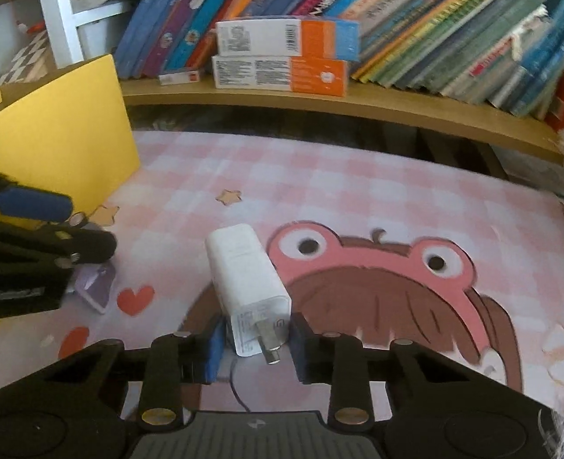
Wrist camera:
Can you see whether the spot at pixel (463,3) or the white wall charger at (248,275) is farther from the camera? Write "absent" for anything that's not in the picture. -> I'd go with the spot at pixel (463,3).
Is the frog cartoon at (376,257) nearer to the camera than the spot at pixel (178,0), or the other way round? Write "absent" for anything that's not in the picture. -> The frog cartoon at (376,257) is in front.
